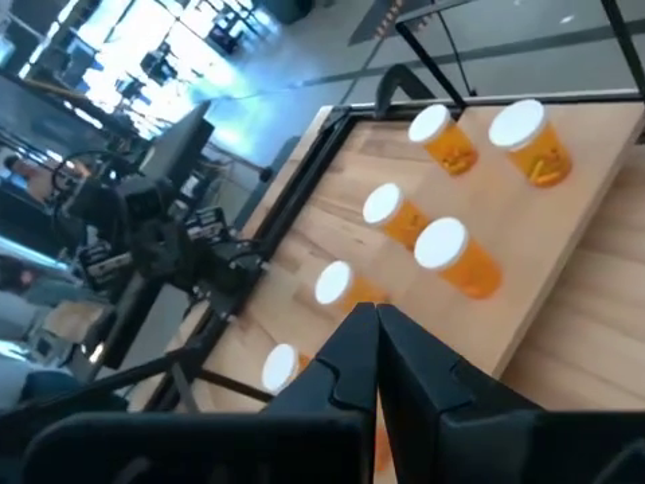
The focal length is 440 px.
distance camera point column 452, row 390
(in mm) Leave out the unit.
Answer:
63
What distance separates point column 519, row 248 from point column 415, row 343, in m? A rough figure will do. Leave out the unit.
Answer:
0.32
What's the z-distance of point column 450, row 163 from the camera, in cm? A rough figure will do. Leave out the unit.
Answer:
45
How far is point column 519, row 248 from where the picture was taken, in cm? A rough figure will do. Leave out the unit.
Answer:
36
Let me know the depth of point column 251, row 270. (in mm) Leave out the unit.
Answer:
761
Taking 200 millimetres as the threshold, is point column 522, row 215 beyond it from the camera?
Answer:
Yep.
